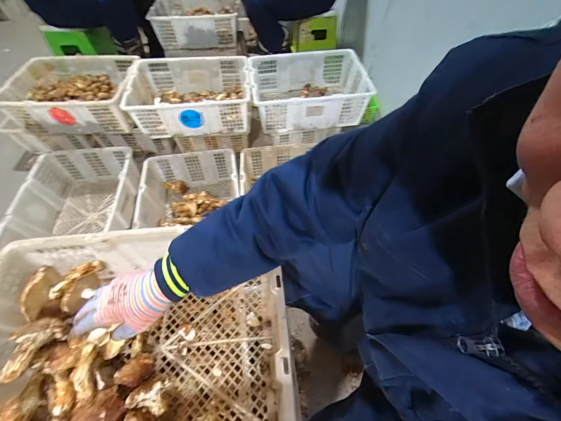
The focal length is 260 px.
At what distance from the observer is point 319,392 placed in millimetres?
743

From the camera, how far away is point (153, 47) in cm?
166.5

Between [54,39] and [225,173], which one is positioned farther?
[54,39]

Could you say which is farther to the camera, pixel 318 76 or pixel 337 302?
pixel 318 76

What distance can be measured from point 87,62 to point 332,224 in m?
1.350

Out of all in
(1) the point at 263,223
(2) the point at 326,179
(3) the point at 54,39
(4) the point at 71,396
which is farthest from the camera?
(3) the point at 54,39

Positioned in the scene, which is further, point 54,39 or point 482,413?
point 54,39

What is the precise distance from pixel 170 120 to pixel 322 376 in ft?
3.365

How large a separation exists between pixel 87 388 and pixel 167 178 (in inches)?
32.22

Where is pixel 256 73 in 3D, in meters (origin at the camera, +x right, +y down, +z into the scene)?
(-0.106, -0.599, 1.139)

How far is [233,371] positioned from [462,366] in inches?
16.48

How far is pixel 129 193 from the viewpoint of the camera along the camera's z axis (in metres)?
1.039

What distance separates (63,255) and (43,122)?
838 millimetres

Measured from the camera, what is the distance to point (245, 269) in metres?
0.381

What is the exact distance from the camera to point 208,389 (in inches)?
18.50

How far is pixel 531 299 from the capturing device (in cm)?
10.1

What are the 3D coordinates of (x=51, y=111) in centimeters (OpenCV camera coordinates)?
(-84.3, -36.6, 96.2)

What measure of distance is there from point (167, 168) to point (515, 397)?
44.38 inches

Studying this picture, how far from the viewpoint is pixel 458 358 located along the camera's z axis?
18.2cm

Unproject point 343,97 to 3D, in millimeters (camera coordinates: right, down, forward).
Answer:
(233, -418, 967)

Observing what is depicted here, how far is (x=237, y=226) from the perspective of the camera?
1.158ft

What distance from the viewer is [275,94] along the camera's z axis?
48.46 inches

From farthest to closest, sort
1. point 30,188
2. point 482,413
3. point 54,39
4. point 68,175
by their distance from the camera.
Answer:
point 54,39, point 68,175, point 30,188, point 482,413
